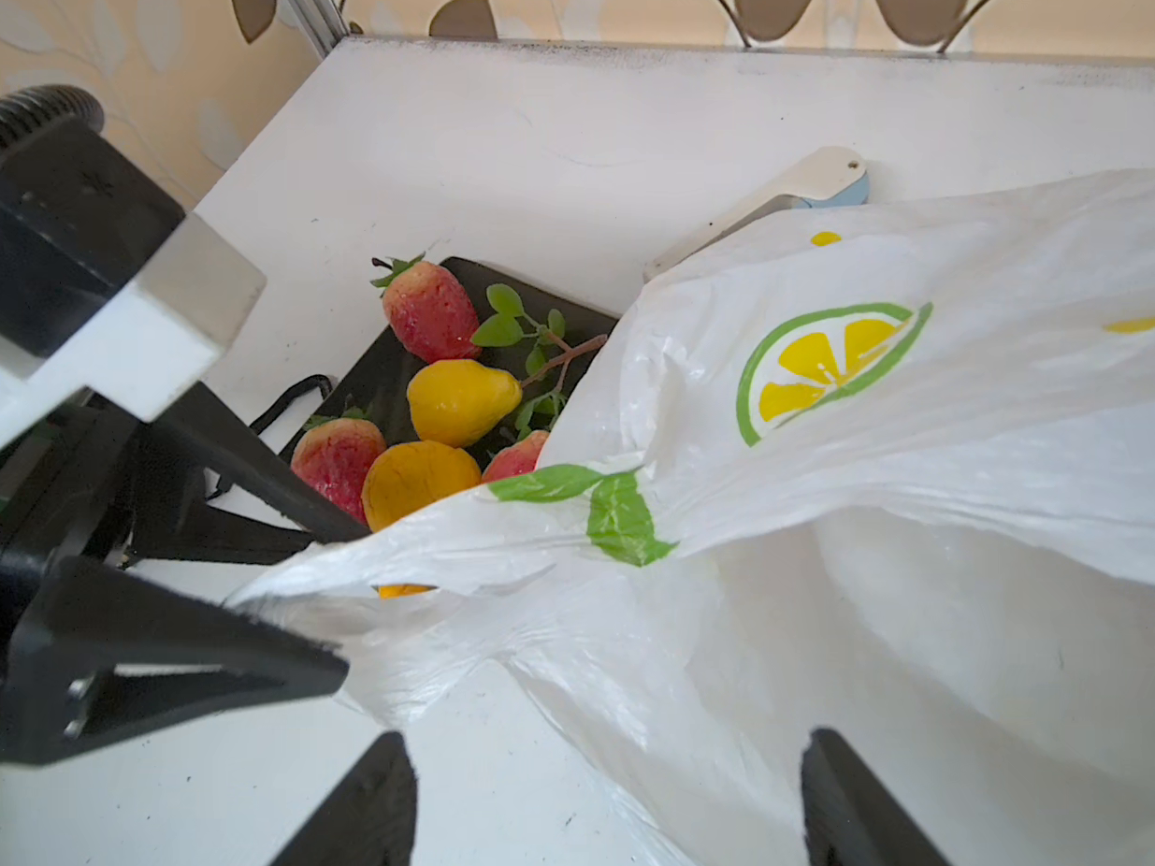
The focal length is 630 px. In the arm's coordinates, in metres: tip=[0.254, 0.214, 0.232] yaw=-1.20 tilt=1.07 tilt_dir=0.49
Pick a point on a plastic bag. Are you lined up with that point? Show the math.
Plastic bag: pixel (1013, 482)
Going straight down, the gripper lands at: (711, 823)
Gap right in the image ≈ 0.079 m
Gap up in the image ≈ 0.046 m
Image right, in the arm's axes = (cos(yaw), sin(yaw)) = (cos(-1.20), sin(-1.20)) = (0.362, -0.932)
Image up, in the arm's axes = (-sin(yaw), cos(yaw)) = (0.932, 0.362)
Move = gap right × image right + gap up × image up = 0.079 × (0.362, -0.932) + 0.046 × (0.932, 0.362) = (0.071, -0.057) m
Goal = tip + move = (0.254, 0.214) + (0.071, -0.057) = (0.325, 0.157) m
Length of the move = √(0.071² + (-0.057)²) = 0.091 m
Lined up (within 0.02 m)? 0.091 ≥ 0.02, so no
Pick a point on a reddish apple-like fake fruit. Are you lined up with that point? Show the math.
Reddish apple-like fake fruit: pixel (427, 302)
Going straight down, the gripper lands at: (711, 823)
Gap right in the image ≈ -0.149 m
Gap up in the image ≈ 0.267 m
Image right, in the arm's axes = (cos(yaw), sin(yaw)) = (cos(-1.20), sin(-1.20)) = (0.362, -0.932)
Image up, in the arm's axes = (-sin(yaw), cos(yaw)) = (0.932, 0.362)
Move = gap right × image right + gap up × image up = -0.149 × (0.362, -0.932) + 0.267 × (0.932, 0.362) = (0.195, 0.236) m
Goal = tip + move = (0.254, 0.214) + (0.195, 0.236) = (0.449, 0.450) m
Length of the move = √(0.195² + 0.236²) = 0.306 m
Lined up (within 0.02 m)? 0.306 ≥ 0.02, so no
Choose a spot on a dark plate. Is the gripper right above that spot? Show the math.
Dark plate: pixel (371, 388)
Going straight down, the gripper lands at: (711, 823)
Gap right in the image ≈ -0.205 m
Gap up in the image ≈ 0.238 m
Image right, in the arm's axes = (cos(yaw), sin(yaw)) = (cos(-1.20), sin(-1.20)) = (0.362, -0.932)
Image up, in the arm's axes = (-sin(yaw), cos(yaw)) = (0.932, 0.362)
Move = gap right × image right + gap up × image up = -0.205 × (0.362, -0.932) + 0.238 × (0.932, 0.362) = (0.148, 0.277) m
Goal = tip + move = (0.254, 0.214) + (0.148, 0.277) = (0.402, 0.491) m
Length of the move = √(0.148² + 0.277²) = 0.314 m
Lined up (within 0.02 m)? 0.314 ≥ 0.02, so no
